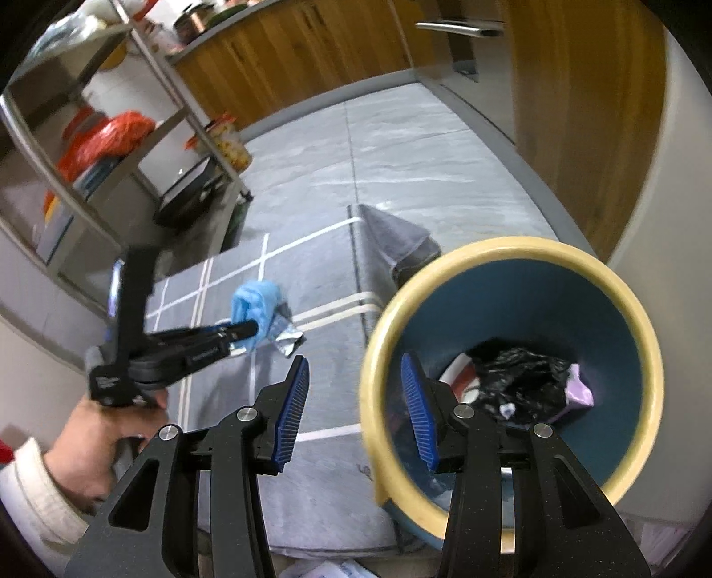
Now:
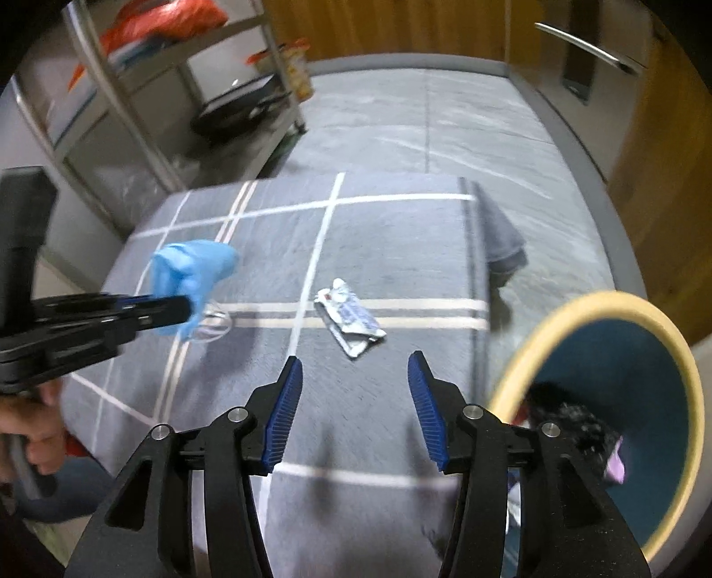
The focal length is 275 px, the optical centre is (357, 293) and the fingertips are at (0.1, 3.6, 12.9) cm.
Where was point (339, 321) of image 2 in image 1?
[275, 335]
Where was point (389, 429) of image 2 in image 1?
[318, 397]
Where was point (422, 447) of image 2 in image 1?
[344, 404]
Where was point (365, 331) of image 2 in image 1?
[288, 336]
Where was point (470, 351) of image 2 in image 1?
[361, 329]
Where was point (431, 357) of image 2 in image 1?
[335, 340]
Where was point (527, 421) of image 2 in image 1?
[476, 383]
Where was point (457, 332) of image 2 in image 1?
[351, 318]
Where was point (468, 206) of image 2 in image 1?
[353, 227]
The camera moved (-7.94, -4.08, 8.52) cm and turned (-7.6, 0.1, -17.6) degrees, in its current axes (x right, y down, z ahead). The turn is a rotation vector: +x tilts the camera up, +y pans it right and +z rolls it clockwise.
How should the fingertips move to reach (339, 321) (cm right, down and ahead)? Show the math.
In image 1: (275, 335)
Lens distortion: too large to triangulate
Depth by eye ≈ 20.0 cm
Right of the camera = (x - centre x) * depth / focal length = (339 - 357) * 20.0 / 275 = -1.3 cm
Down from the camera = (y - centre y) * depth / focal length = (321 - 293) * 20.0 / 275 = 2.0 cm
From the fingertips = (right, down, depth) - fingertips = (-1.3, 2.0, 20.0) - (0.1, 3.6, 12.9) = (-1.4, -1.6, 7.1) cm
If I closed now, would that point be between the fingertips? no
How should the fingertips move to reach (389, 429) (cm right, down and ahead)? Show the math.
In image 1: (318, 397)
Lens distortion: too large to triangulate
Depth by eye ≈ 16.3 cm
Right of the camera ≈ 2.1 cm
Down from the camera ≈ 8.9 cm
From the fingertips = (right, down, depth) - fingertips = (2.1, 8.9, 16.3) - (0.1, 3.6, 12.9) = (2.0, 5.3, 3.4) cm
If I closed now, would that point be between the fingertips? no
